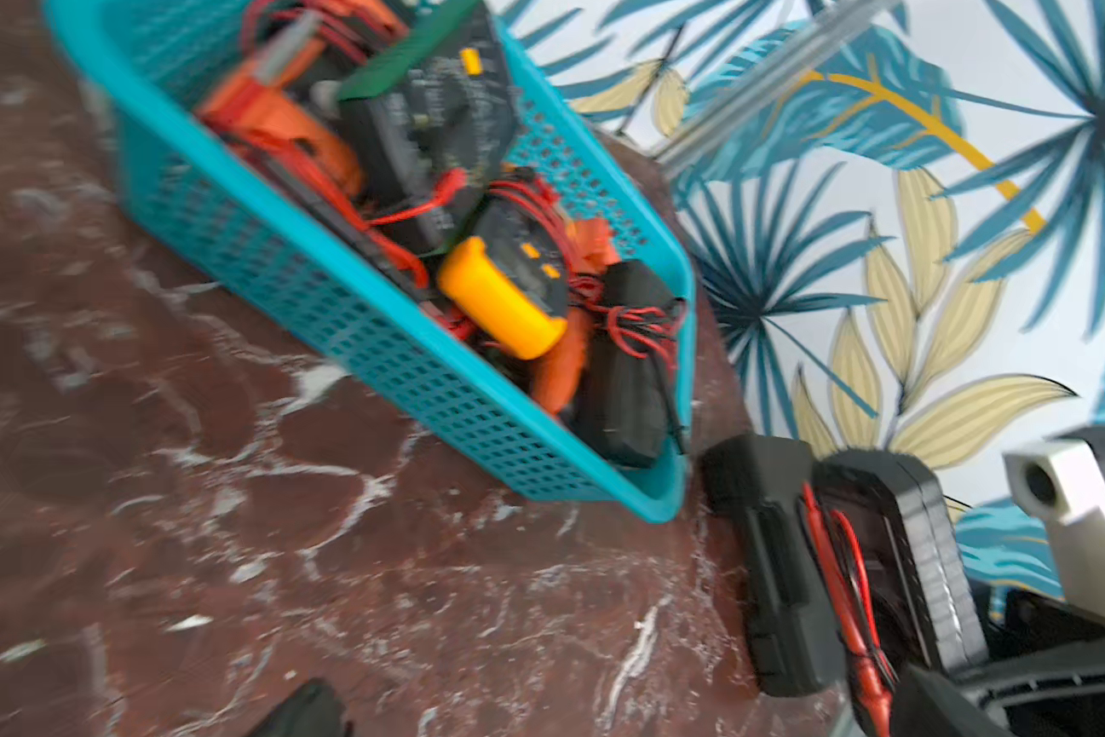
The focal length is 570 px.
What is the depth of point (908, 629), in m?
0.24
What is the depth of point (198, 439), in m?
0.27
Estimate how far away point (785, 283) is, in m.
0.79
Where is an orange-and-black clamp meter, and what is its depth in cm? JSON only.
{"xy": [505, 279], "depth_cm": 30.0}
